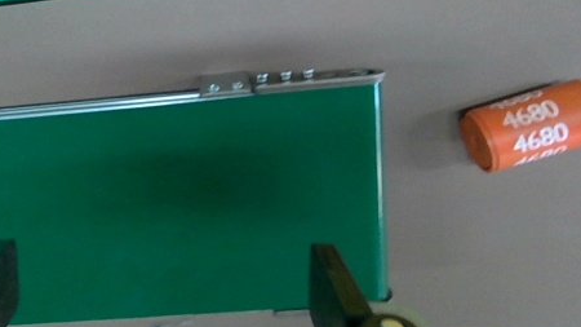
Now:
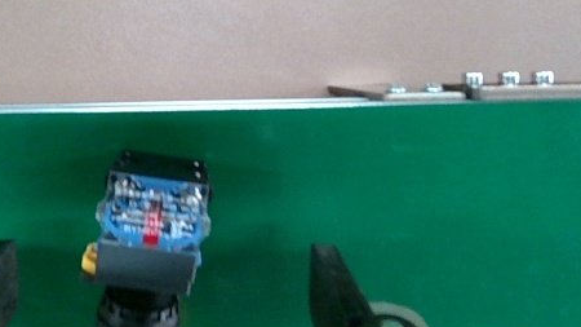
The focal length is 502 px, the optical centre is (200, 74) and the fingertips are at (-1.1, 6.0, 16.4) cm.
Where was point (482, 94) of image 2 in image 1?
[259, 91]
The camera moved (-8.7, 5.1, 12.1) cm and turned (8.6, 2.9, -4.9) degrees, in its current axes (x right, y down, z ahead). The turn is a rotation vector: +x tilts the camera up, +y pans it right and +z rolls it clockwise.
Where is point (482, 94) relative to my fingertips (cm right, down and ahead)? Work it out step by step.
In image 1: (259, 91)
Lens distortion: small
Corrected for the turn = (259, 91) rotated by (-8.6, -2.9, 4.9) degrees = (229, 171)
Disparity in x = 229 - 482 = -253 px
Pixels from centre = 229 - 200 = 29 px
Depth = (focal length * move right - pixels from centre * move ahead) / disparity = (502 * (-8.7) - 29 * 12.1) / (-253) = (-4367.4 - 350.9) / (-253) = -4718.3 / (-253) = 18.6 cm
Right of the camera = (x - centre x) * depth / focal length = (482 - 200) * 18.6 / 502 = 10.4 cm
Down from the camera = (y - centre y) * depth / focal length = (94 - 74) * 18.6 / 502 = 0.7 cm
Offset = (right, down, depth) - fingertips = (10.4, 0.7, 18.6) - (-1.1, 6.0, 16.4) = (11.5, -5.3, 2.2) cm
Between the fingers? no
